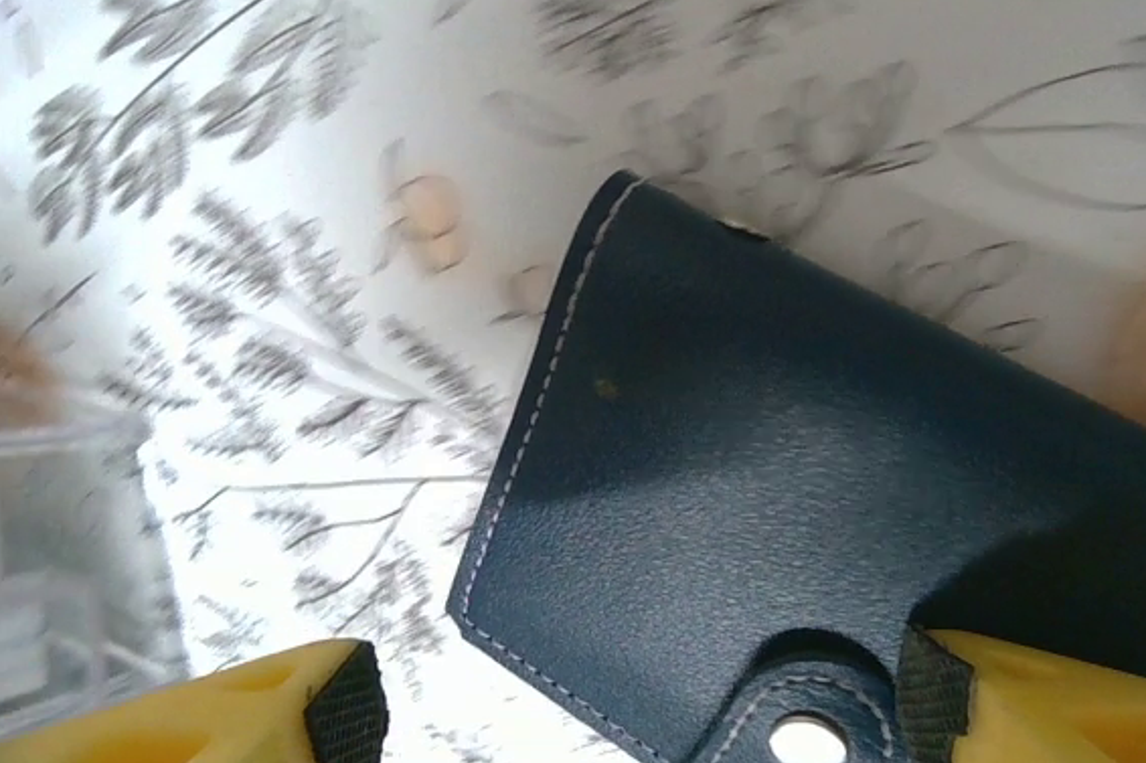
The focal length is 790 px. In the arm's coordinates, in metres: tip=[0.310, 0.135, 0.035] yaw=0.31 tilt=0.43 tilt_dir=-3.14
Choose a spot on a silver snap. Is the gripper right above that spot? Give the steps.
Silver snap: pixel (804, 743)
Spot straight below the gripper: (671, 625)
Error right in the image ≈ 0.018 m
Error up in the image ≈ -0.012 m
Image right, in the arm's axes = (cos(yaw), sin(yaw)) = (cos(0.31), sin(0.31)) = (0.952, 0.305)
Image up, in the arm's axes = (-sin(yaw), cos(yaw)) = (-0.305, 0.952)
Move = error right × image right + error up × image up = 0.018 × (0.952, 0.305) + (-0.012) × (-0.305, 0.952) = (0.021, -0.006) m
Target = tip + move = (0.310, 0.135) + (0.021, -0.006) = (0.331, 0.129) m
Distance to move = √(0.021² + (-0.006)²) = 0.022 m
Lined up (within 0.02 m)? 0.022 ≥ 0.02, so no
